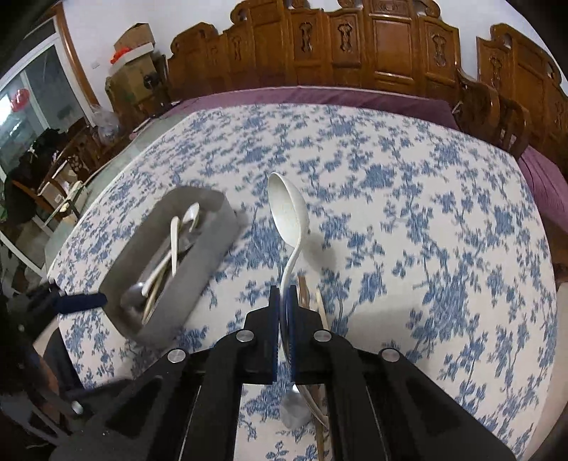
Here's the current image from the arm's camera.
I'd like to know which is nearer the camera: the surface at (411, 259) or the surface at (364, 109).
The surface at (411, 259)
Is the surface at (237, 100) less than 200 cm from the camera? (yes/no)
Yes
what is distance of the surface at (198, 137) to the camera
About 52.2 cm
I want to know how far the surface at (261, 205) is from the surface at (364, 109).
About 39.5 cm
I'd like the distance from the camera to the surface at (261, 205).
About 30.9 cm
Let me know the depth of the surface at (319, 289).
About 22.1 cm
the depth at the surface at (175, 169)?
About 43.8 cm
